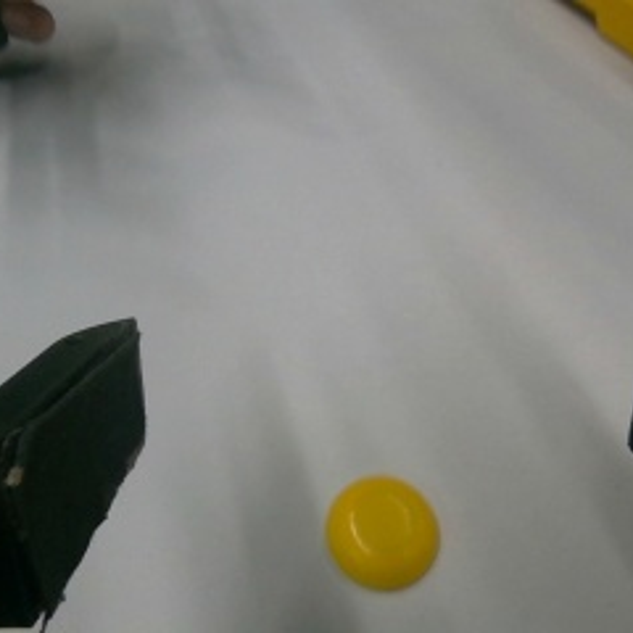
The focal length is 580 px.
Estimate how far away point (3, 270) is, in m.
0.212
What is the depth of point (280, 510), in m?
0.155
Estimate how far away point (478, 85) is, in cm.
28.9
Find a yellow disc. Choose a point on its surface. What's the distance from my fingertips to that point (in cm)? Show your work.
Where the fingertips would meet: at (374, 349), depth ~ 11.2 cm
Yellow disc: at (381, 531), depth ~ 14.7 cm
Forward = object depth - fingertip depth = 14.7 - 11.2 = 3.5 cm
Right of the fingertips ~ 0.5 cm
Down from the fingertips ~ 4.9 cm
Straight-line distance = sqrt(forward**2 + right**2 + down**2) = sqrt(3.5**2 + 0.5**2 + 4.9**2) = 6.0 cm
